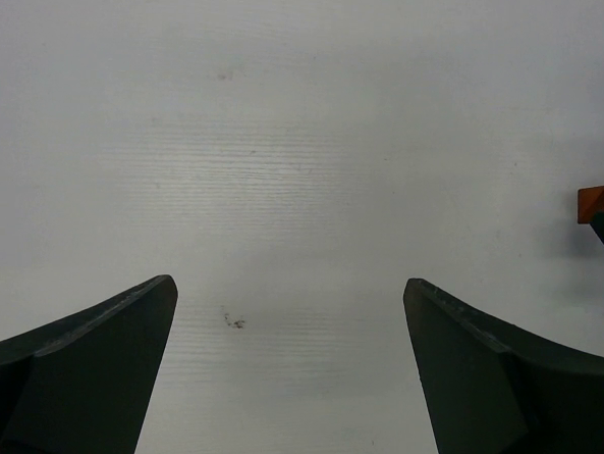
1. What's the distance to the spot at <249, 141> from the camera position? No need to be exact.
30 centimeters.
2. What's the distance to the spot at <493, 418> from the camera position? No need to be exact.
8 centimeters.
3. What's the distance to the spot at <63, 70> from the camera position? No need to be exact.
29 centimeters.
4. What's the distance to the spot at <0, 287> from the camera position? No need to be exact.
28 centimeters.
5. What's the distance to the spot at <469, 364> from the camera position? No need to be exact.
9 centimeters.
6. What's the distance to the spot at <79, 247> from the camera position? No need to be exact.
29 centimeters.
